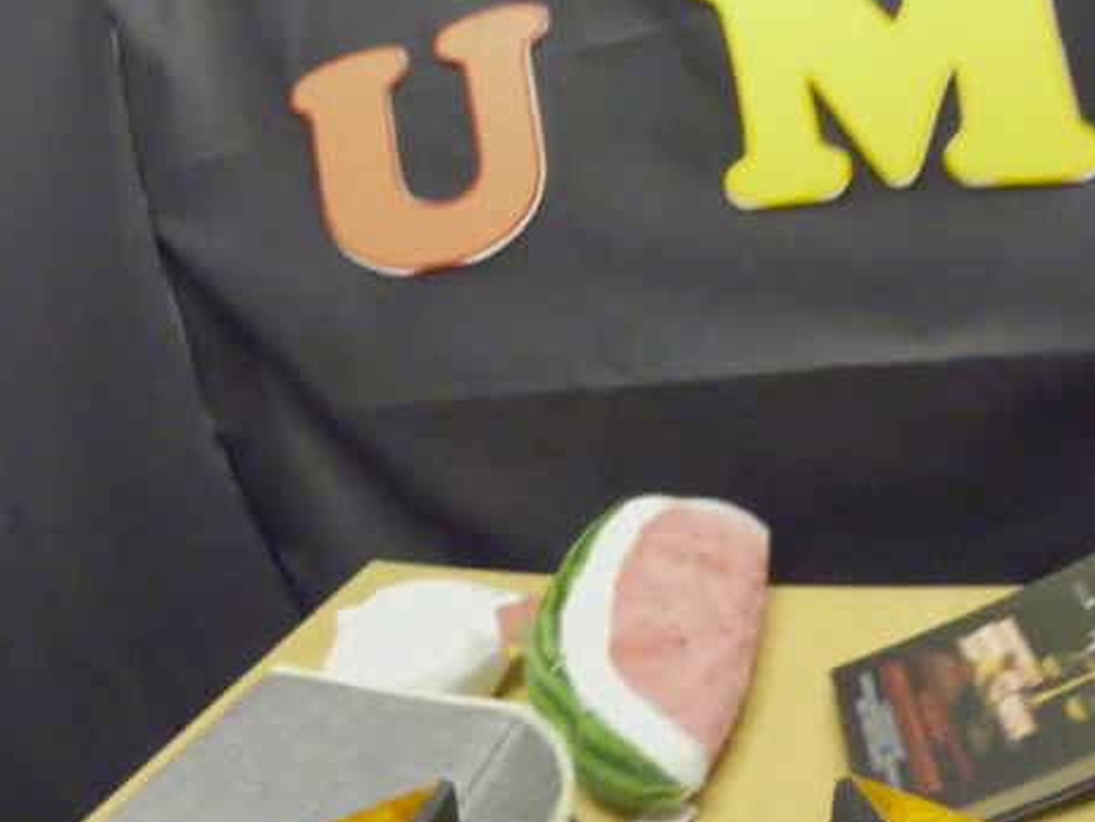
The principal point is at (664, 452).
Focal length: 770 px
Query: Compute the position of the plush watermelon slice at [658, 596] relative to the camera in centimetres. Axis convention: x right, y down, z forward.
Result: (-0.5, 10.8, 48.9)
Query: Relative to the camera, where is the dark book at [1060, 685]? Axes are x right, y down, z forward; units are centimetres.
Result: (23.1, 15.7, 38.7)
